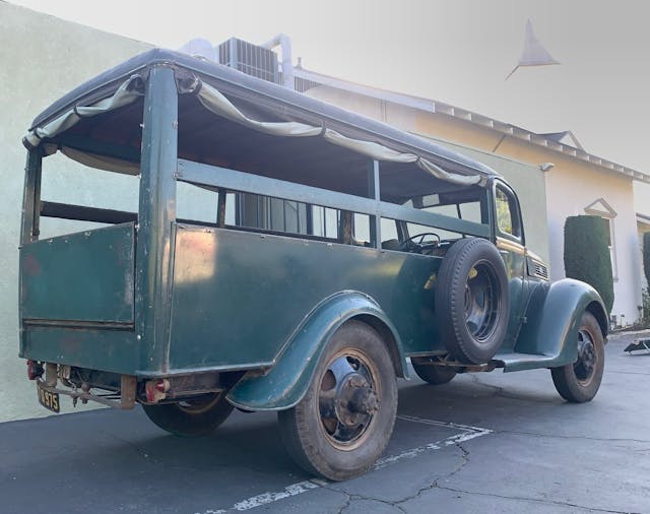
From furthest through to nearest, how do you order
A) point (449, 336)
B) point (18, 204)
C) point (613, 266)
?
point (613, 266) > point (18, 204) > point (449, 336)

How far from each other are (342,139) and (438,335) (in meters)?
1.79

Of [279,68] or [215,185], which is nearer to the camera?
[215,185]

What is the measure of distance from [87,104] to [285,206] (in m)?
3.49

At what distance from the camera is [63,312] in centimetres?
362

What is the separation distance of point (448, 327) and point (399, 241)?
1.82 metres

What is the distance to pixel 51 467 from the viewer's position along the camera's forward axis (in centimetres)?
405

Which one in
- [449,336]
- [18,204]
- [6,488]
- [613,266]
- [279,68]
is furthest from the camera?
[613,266]

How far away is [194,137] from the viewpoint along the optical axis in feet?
14.8

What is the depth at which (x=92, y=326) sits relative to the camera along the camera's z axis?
3352 mm

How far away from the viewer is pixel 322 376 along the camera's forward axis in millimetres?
3543

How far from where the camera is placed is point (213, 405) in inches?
184

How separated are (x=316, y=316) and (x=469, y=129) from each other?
12.0m

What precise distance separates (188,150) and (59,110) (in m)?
1.13

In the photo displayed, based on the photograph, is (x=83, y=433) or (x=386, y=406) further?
(x=83, y=433)

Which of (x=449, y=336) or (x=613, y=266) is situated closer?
(x=449, y=336)

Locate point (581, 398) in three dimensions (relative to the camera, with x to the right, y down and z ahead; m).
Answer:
(2.66, 1.47, 6.05)

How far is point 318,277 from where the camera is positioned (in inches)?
148

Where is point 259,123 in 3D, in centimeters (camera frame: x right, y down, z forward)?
(-40, -81, 354)

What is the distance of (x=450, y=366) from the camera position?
4.93 meters

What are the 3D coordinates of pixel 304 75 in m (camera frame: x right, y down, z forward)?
(-0.52, -4.51, 14.49)

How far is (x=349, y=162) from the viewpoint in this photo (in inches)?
200

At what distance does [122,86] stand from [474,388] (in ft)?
18.2
